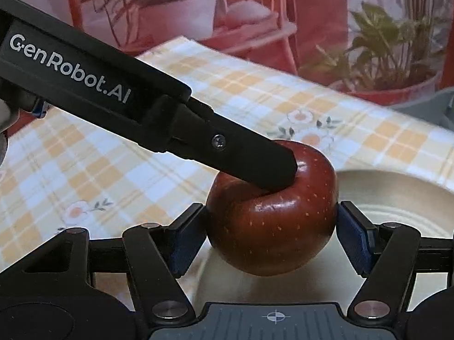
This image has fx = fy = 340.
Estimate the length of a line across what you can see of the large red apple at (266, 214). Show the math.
True size ≈ 5.6 cm
Opposite edges: (212, 246), (335, 176)
Size in the image = √((335 − 212)² + (246 − 176)²) = 142 px
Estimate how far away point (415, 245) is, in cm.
8.2
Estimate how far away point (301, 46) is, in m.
0.697
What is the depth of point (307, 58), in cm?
71.6
